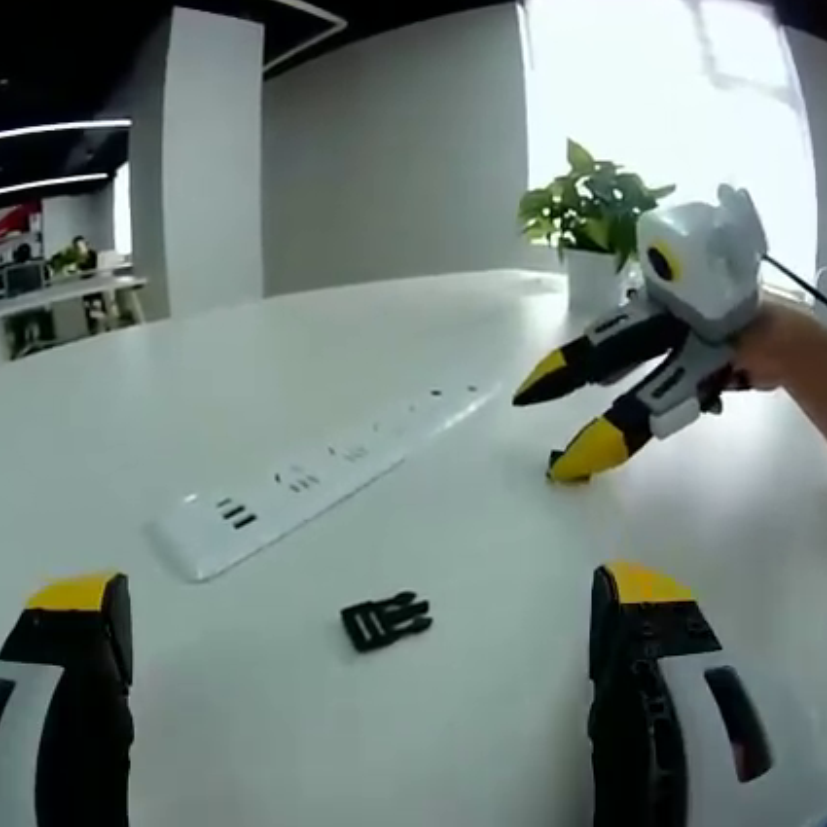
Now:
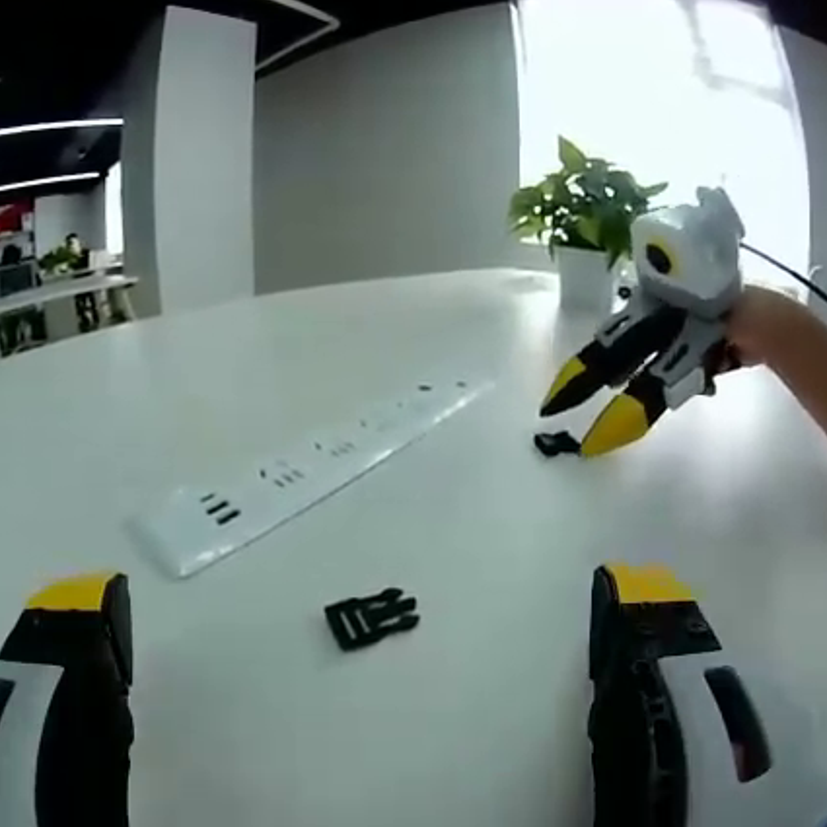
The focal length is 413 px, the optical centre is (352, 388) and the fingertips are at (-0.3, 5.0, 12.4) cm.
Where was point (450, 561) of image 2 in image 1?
[462, 564]
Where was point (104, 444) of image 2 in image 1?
[116, 448]
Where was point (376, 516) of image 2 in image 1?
[390, 520]
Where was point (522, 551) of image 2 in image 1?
[531, 557]
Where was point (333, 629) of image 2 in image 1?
[349, 632]
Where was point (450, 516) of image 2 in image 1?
[462, 521]
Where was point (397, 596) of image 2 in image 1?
[410, 599]
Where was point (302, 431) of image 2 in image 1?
[314, 435]
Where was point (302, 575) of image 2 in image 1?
[318, 578]
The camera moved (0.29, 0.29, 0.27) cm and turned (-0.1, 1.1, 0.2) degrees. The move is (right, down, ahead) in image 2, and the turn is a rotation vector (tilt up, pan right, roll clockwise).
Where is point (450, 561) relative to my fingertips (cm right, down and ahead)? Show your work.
In image 1: (462, 564)
Lens distortion: too large to triangulate
Depth ≈ 16.5 cm
Right of the camera ≈ 4.3 cm
Down from the camera ≈ 7.5 cm
From the fingertips = (right, down, depth) − fingertips = (4.3, 7.5, 16.5) − (-0.3, 5.0, 12.4) = (4.6, 2.5, 4.1) cm
Would the fingertips close on that exact spot? no
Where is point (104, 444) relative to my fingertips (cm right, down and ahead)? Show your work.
In image 1: (116, 448)
Lens distortion: too large to triangulate
Depth ≈ 25.7 cm
Right of the camera ≈ -17.9 cm
Down from the camera ≈ 4.0 cm
From the fingertips = (right, down, depth) − fingertips = (-17.9, 4.0, 25.7) − (-0.3, 5.0, 12.4) = (-17.6, -1.0, 13.3) cm
Would the fingertips close on that exact spot? no
